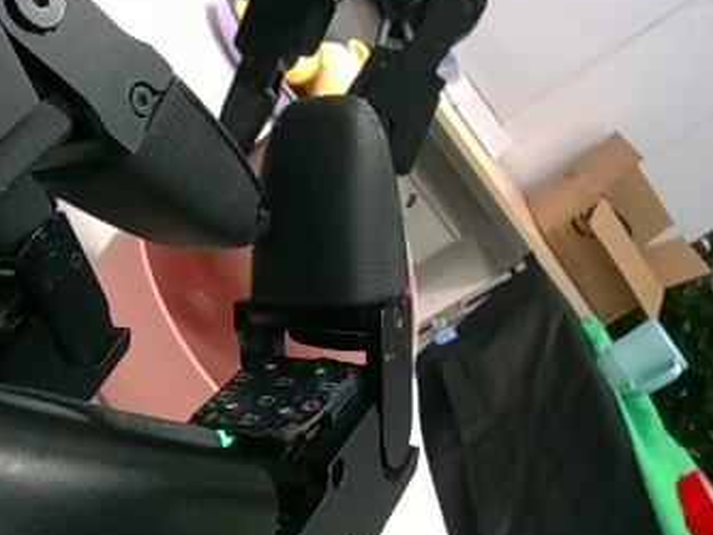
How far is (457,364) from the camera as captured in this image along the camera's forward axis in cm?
116.1

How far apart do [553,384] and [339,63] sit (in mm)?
485

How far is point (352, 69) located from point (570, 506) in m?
0.53

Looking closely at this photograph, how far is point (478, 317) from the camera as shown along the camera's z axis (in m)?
1.20

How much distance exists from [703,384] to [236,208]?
3775 mm

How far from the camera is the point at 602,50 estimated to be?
205.1cm

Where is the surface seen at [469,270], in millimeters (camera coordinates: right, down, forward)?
(269, 8, 2063)

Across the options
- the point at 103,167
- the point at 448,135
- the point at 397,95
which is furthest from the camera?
the point at 448,135

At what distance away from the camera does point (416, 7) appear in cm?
31.7

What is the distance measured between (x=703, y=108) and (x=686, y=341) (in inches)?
67.74

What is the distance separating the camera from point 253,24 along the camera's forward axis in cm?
34.5

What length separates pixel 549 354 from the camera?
109.9 centimetres

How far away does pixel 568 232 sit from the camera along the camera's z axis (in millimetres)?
2091

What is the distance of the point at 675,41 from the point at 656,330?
1.18 meters

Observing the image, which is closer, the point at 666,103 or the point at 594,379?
the point at 594,379

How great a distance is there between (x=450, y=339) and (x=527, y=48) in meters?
1.09

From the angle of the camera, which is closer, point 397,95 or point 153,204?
point 153,204

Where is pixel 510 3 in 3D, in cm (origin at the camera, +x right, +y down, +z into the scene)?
(35.3, -61.1, 198.8)

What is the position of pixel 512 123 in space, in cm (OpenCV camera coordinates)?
(38.6, -36.0, 214.8)

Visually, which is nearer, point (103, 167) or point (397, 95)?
point (103, 167)

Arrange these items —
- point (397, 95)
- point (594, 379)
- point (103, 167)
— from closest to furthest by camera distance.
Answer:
point (103, 167) < point (397, 95) < point (594, 379)

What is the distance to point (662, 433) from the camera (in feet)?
3.77

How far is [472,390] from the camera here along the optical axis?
112.2 centimetres
